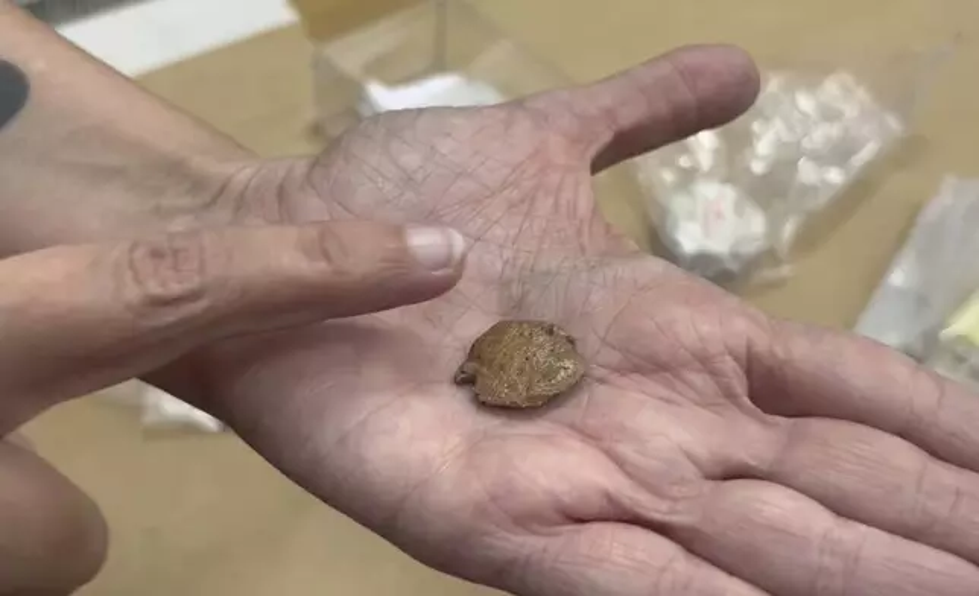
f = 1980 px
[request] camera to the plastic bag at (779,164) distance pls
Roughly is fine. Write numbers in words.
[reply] Fifty centimetres
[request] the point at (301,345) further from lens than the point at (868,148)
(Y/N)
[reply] N
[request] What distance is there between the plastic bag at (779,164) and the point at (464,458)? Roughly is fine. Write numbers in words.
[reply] Eighteen centimetres
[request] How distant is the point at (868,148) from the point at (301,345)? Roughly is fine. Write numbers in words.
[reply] Twenty centimetres
